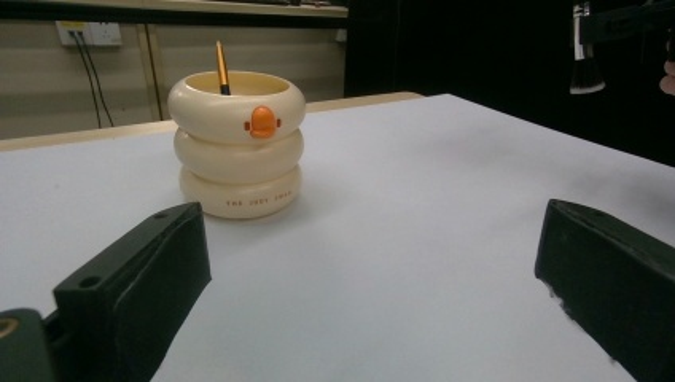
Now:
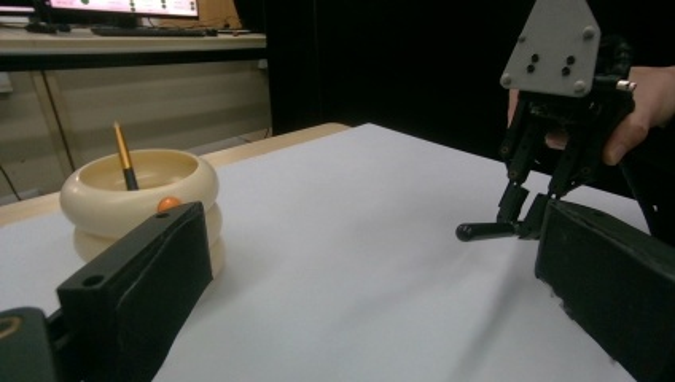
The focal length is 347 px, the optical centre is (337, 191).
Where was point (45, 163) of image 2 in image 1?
[140, 112]
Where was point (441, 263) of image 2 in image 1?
[516, 223]
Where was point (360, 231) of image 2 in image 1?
[432, 184]
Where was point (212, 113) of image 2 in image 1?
hidden
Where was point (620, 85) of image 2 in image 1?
out of view
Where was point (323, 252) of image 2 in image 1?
[393, 196]
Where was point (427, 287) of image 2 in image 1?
[499, 241]
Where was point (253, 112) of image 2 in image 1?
[326, 85]
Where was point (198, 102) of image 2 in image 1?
[275, 70]
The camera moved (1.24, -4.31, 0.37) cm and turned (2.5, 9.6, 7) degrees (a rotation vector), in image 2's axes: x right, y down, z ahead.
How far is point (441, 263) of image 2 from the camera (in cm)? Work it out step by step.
Match in image 1: (516, 223)
Lens distortion: small
Without the rotation = (516, 223) rotated by (-2.5, -9.6, -7) degrees = (451, 218)
Disparity in y = 218 − 263 = -45 px
Pixels from centre = 218 − 191 = 27 px
Depth = (focal length × move down − pixels from centre × move ahead) ÷ disparity = (347 × (-4.31) − 27 × 0.37) ÷ (-45) = (-1495.57 − 9.99) ÷ (-45) = -1505.56 ÷ (-45) = 33.5 cm
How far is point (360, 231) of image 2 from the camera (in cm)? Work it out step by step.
Match in image 1: (432, 184)
Lens distortion: small
Without the rotation = (432, 184) rotated by (-2.5, -9.6, -7) degrees = (371, 191)
Disparity in y = 191 − 231 = -40 px
Pixels from centre = 191 − 191 = 0 px
Depth = (focal length × move down − pixels from centre × move ahead) ÷ disparity = (347 × (-4.31) − 0 × 0.37) ÷ (-40) = (-1495.57 − 0) ÷ (-40) = -1495.57 ÷ (-40) = 37.4 cm
